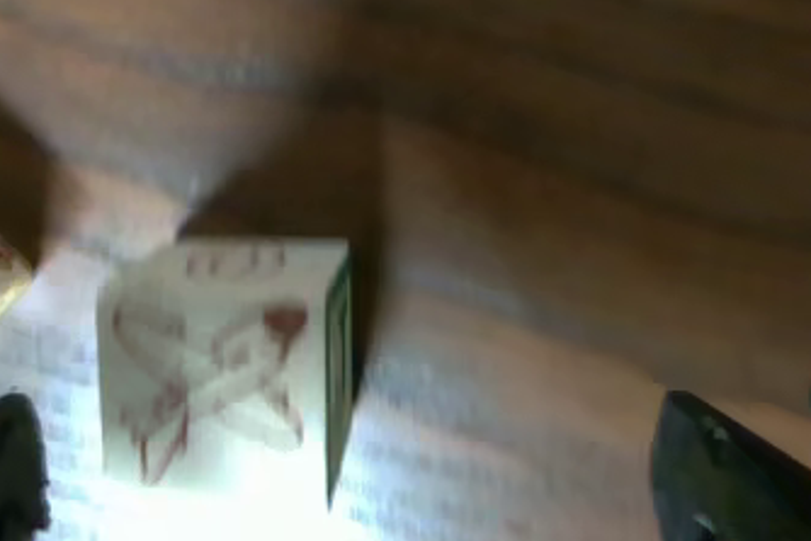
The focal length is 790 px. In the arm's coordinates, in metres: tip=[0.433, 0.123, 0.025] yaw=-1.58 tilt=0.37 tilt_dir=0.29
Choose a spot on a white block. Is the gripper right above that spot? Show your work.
White block: pixel (227, 314)
Where the gripper would land: (338, 447)
Gap right in the picture ≈ -0.014 m
Gap up in the picture ≈ 0.017 m
Picture right, in the arm's axes = (cos(yaw), sin(yaw)) = (cos(-1.58), sin(-1.58)) = (-0.009, -1.000)
Picture up, in the arm's axes = (-sin(yaw), cos(yaw)) = (1.000, -0.009)
Move = gap right · picture right + gap up · picture up = -0.014 · (-0.009, -1.000) + 0.017 · (1.000, -0.009) = (0.017, 0.014) m
Target = tip + move = (0.433, 0.123) + (0.017, 0.014) = (0.450, 0.137) m
Length of the move = √(0.017² + 0.014²) = 0.022 m
Lined up (within 0.02 m)? 0.022 ≥ 0.02, so no
